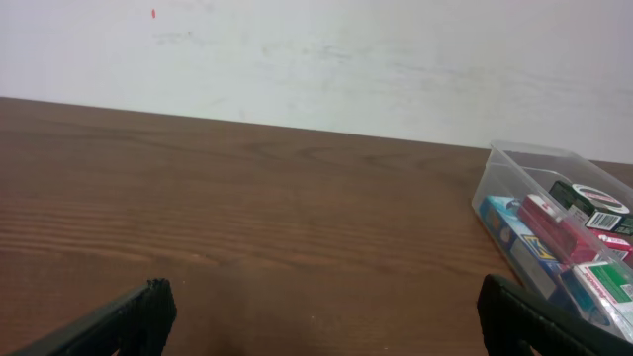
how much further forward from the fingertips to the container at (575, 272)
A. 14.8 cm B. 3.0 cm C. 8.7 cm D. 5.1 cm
A.
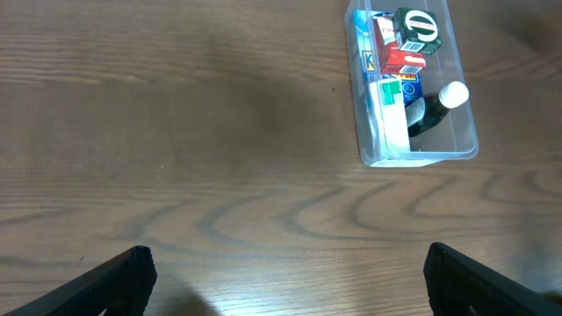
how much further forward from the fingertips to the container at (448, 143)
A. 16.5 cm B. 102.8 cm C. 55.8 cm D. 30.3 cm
D.
